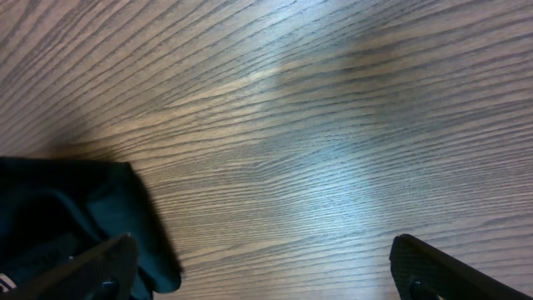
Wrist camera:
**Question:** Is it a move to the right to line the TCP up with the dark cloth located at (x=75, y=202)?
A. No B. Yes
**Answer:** A. No

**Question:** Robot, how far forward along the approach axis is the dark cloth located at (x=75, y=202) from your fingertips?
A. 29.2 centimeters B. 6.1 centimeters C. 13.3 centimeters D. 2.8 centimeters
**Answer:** C. 13.3 centimeters

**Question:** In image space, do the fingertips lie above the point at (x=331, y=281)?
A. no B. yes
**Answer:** B. yes

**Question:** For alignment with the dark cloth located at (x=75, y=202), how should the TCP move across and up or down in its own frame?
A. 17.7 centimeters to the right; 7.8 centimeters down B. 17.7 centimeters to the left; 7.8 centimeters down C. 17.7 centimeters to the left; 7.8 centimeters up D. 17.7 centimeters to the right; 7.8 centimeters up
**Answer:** B. 17.7 centimeters to the left; 7.8 centimeters down

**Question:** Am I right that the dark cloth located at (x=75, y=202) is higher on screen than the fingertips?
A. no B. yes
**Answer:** B. yes

